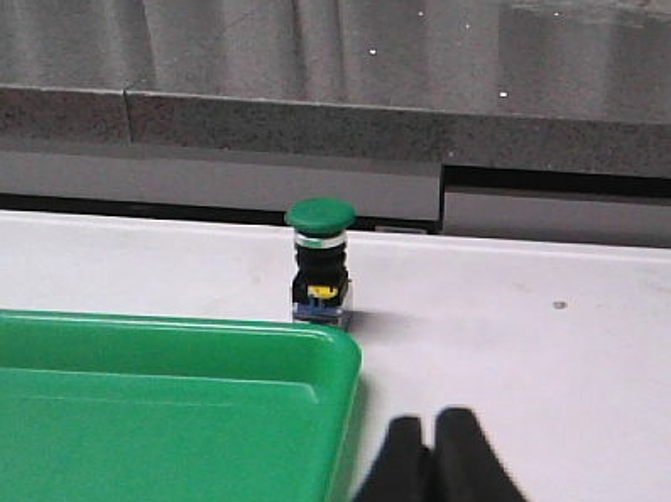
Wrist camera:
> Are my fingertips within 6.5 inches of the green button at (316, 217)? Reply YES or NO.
NO
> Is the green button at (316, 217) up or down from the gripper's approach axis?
down
